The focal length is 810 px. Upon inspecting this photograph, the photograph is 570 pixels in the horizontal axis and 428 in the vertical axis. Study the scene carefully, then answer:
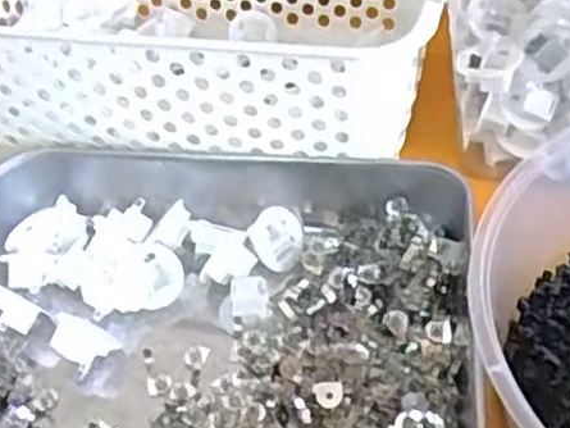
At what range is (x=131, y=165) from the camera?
17.61 inches

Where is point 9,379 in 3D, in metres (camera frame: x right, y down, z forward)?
(-0.131, 0.079, 0.384)

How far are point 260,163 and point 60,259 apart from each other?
0.377 feet

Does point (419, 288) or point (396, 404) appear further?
point (419, 288)

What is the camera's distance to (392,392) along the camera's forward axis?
0.357 m

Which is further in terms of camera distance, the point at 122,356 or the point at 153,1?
the point at 153,1

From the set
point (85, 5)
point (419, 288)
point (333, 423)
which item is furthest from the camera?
point (85, 5)

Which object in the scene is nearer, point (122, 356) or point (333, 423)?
point (333, 423)

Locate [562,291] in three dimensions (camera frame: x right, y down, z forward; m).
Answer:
(0.129, 0.036, 0.379)

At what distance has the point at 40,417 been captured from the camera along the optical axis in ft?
1.222

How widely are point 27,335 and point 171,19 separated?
0.865 feet

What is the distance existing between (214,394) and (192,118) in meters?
0.138

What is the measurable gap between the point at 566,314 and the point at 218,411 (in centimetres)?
16.4

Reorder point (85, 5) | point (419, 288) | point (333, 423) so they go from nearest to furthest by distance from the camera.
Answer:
1. point (333, 423)
2. point (419, 288)
3. point (85, 5)

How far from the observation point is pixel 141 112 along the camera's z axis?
418 millimetres

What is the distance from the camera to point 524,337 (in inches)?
14.31

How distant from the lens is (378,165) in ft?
1.411

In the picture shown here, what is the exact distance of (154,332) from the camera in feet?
1.334

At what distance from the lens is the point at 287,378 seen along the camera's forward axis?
37.1 centimetres

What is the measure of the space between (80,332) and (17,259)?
6.4 cm

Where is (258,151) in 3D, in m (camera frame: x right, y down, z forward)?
(-0.014, -0.032, 0.425)

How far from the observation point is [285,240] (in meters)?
0.429
